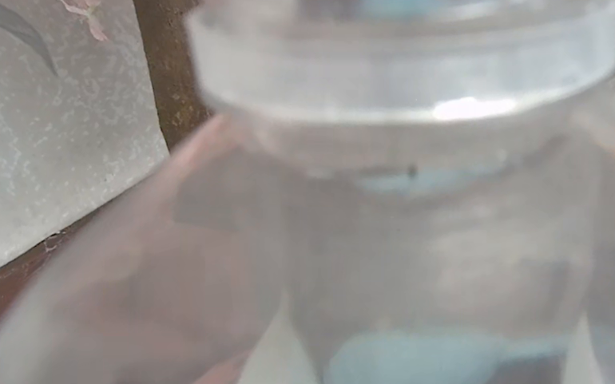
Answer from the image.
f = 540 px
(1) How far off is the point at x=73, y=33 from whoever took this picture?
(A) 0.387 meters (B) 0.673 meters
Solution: B
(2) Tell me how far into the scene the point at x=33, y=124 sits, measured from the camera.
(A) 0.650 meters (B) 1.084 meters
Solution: A
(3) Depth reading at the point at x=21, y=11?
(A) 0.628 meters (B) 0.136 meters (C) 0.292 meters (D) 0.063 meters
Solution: A
